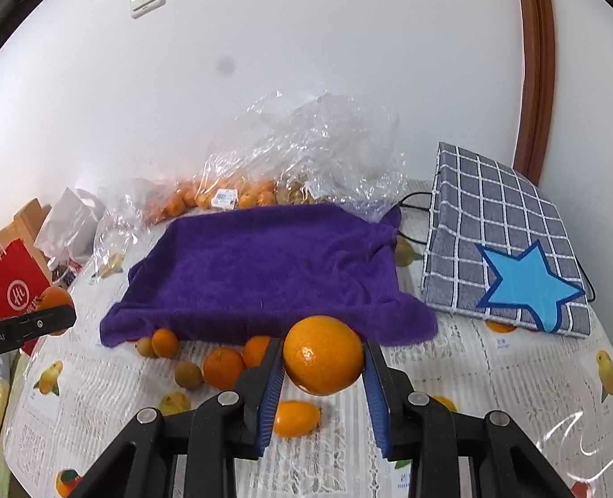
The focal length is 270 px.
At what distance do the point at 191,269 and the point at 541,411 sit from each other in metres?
0.46

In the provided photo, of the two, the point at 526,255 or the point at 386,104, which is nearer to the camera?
the point at 526,255

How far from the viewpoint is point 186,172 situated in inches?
23.33

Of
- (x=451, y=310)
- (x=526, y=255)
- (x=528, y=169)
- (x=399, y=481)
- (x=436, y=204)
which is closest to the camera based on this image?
(x=399, y=481)

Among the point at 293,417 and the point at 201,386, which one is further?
the point at 201,386

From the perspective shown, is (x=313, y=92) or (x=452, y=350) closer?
(x=452, y=350)

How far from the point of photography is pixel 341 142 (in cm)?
39.1

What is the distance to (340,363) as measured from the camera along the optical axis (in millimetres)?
97

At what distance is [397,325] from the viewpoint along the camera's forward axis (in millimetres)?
239

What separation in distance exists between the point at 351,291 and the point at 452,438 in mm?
254

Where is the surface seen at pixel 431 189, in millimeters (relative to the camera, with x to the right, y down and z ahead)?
(250, -127, 512)

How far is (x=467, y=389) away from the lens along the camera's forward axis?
0.637 feet

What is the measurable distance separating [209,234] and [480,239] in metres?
0.41

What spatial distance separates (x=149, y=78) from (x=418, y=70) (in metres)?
0.56

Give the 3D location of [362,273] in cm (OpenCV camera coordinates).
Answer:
(6.8, 2.9, 32.5)

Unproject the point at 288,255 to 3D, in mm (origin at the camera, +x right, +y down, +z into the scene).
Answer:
(-25, 8, 370)

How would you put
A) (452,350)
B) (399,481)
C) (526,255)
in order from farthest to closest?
(526,255)
(452,350)
(399,481)

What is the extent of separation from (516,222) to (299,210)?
33.4 centimetres

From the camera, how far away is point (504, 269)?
277mm

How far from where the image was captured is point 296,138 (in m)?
0.47

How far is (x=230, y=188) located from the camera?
50.3 cm

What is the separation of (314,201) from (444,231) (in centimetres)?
21.5

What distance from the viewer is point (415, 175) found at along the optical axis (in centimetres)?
55.7
